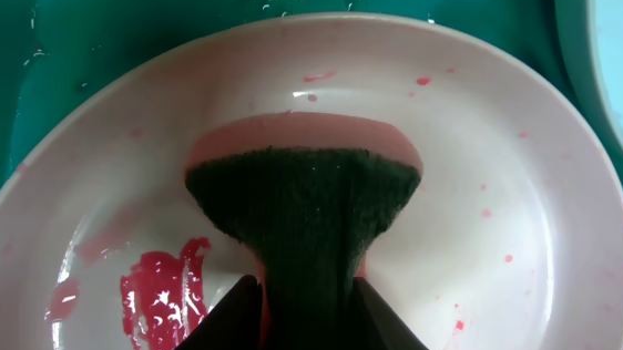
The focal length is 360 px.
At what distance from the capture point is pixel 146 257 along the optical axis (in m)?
0.092

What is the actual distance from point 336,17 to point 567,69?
0.077m

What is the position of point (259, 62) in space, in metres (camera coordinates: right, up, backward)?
(-0.012, 0.025, -0.079)

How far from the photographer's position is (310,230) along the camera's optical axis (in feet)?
0.224

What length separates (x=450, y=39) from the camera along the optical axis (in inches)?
3.15

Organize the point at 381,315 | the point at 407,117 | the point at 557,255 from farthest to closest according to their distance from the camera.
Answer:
the point at 557,255 > the point at 407,117 > the point at 381,315

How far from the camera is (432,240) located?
0.114 meters

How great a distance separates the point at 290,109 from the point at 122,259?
58 millimetres

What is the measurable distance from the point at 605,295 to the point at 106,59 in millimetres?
160

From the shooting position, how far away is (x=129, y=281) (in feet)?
0.306

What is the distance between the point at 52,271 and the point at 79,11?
63mm

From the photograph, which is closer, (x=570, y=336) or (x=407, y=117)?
(x=407, y=117)

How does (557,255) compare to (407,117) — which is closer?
(407,117)

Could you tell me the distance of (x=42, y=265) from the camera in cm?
8.4

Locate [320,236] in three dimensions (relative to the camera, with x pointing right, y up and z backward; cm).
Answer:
(0.2, -1.2, -6.9)

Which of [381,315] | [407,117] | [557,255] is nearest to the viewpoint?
[381,315]

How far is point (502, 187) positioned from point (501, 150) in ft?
0.042

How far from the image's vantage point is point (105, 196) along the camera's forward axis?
8.4 cm

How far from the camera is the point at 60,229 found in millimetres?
83

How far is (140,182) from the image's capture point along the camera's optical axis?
0.085m

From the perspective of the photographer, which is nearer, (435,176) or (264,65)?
(264,65)

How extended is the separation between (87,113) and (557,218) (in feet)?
0.437

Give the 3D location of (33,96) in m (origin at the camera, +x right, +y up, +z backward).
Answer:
(-0.067, 0.019, -0.084)
